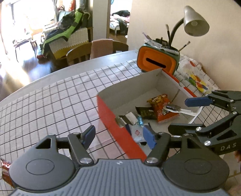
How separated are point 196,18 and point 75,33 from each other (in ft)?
5.622

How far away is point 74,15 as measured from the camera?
4.612ft

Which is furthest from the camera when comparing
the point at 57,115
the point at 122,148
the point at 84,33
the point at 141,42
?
the point at 84,33

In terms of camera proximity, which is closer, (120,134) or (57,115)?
(120,134)

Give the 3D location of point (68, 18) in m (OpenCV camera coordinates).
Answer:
(-0.872, -1.415, 1.410)

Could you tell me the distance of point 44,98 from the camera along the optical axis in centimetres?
39.7

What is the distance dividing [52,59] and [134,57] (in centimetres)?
166.5

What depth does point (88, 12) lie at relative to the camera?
1.480 meters

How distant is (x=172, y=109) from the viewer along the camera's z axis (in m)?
0.338

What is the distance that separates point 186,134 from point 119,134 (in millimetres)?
198

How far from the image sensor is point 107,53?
0.763 meters

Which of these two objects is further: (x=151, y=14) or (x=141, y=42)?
(x=141, y=42)

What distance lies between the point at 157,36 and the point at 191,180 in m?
1.039

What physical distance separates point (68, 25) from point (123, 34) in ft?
6.742

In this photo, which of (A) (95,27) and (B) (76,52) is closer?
(B) (76,52)

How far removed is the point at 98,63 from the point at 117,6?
3732mm

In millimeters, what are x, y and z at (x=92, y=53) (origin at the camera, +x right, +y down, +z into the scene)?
(-192, -332, 733)

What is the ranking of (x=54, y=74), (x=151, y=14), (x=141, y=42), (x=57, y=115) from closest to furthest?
(x=57, y=115) → (x=54, y=74) → (x=151, y=14) → (x=141, y=42)

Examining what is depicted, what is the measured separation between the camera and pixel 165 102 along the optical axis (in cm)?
38.7

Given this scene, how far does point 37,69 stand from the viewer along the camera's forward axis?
1821 mm

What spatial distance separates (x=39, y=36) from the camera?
2.705 metres

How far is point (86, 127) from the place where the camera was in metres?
0.341

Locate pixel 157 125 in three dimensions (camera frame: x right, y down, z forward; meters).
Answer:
(0.129, 0.083, 0.360)
